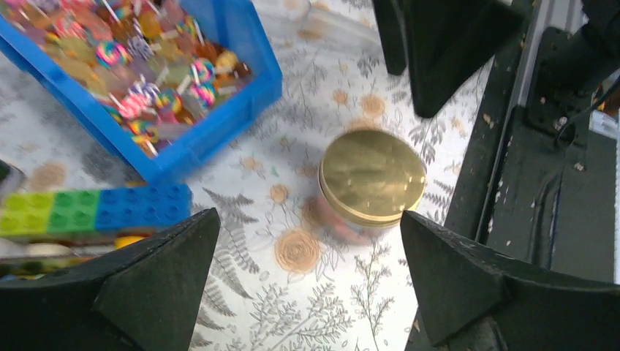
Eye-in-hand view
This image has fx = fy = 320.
For this frame, decide whether the end effector is aligned with the blue tray near column 227, row 18 to within 4 cm.
(1) Yes
(2) No
Answer:
2
Estimate the left/right move needed to align the gripper with the gold lid near column 371, row 172.
(1) 4.7 cm right
(2) 4.7 cm left
Answer:
1
How far to the side of the end effector does the floral cloth near column 304, row 292 lie?
Answer:
0.4 cm left
